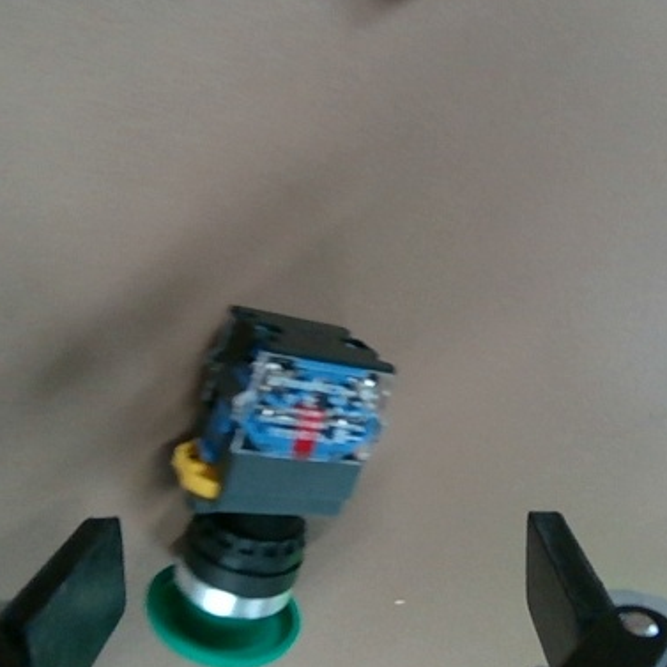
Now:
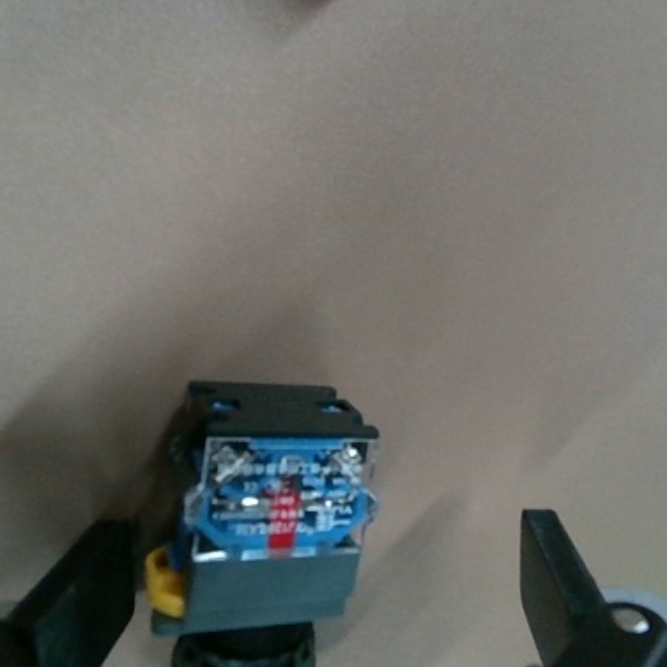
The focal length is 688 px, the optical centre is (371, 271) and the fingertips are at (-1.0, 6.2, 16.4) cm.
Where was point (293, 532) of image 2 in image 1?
[313, 441]
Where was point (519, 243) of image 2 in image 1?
[515, 230]
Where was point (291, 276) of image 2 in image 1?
[329, 228]
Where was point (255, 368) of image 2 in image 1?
[285, 302]
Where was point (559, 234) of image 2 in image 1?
[548, 227]
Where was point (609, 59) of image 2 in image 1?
[614, 86]
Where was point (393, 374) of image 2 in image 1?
[396, 324]
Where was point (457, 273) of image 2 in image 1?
[462, 247]
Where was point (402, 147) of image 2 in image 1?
[440, 134]
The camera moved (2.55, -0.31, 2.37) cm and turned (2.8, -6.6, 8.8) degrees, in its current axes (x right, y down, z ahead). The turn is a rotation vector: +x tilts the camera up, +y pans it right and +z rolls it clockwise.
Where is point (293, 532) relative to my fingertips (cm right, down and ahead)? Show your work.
Same point in image 1: (313, 441)
Lens distortion: small
Without the rotation = (313, 441) rotated by (-2.8, 6.6, -8.8) degrees = (421, 478)
Shift in x = 421 - 293 = 128 px
Pixels from centre = 421 - 371 = 50 px
Depth = (focal length · move right - pixels from centre · move ahead) / shift = (688 · 2.55 - 50 · 2.37) / 128 = (1754.4 - 118.5) / 128 = 1635.9 / 128 = 12.8 cm
Right of the camera = (x - centre x) · depth / focal length = (293 - 371) · 12.8 / 688 = -1.5 cm
Down from the camera = (y - centre y) · depth / focal length = (532 - 271) · 12.8 / 688 = 4.9 cm
Offset = (right, down, depth) - fingertips = (-1.5, 4.9, 12.8) - (-1.0, 6.2, 16.4) = (-0.5, -1.3, -3.6) cm
Is that point where the fingertips would close? maybe
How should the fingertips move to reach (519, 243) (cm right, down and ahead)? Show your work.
Same point in image 1: (515, 230)
Lens distortion: small
Without the rotation = (515, 230) rotated by (-2.8, 6.6, -8.8) degrees = (594, 234)
Shift in x = 594 - 519 = 75 px
Pixels from centre = 594 - 371 = 223 px
Depth = (focal length · move right - pixels from centre · move ahead) / shift = (688 · 2.55 - 223 · 2.37) / 75 = (1754.4 - 528.51) / 75 = 1225.89 / 75 = 16.3 cm
Right of the camera = (x - centre x) · depth / focal length = (519 - 371) · 16.3 / 688 = 3.5 cm
Down from the camera = (y - centre y) · depth / focal length = (243 - 271) · 16.3 / 688 = -0.7 cm
Offset = (right, down, depth) - fingertips = (3.5, -0.7, 16.3) - (-1.0, 6.2, 16.4) = (4.5, -6.9, -0.1) cm
Is that point where the fingertips would close? no
